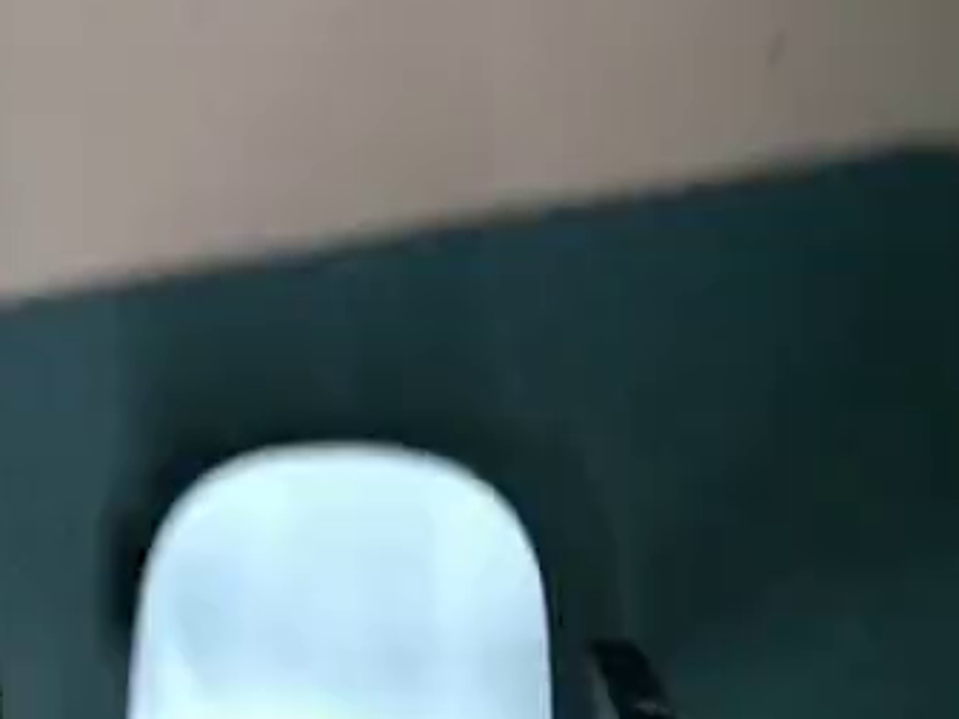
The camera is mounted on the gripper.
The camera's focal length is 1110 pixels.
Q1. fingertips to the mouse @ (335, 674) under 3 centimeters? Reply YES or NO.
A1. YES

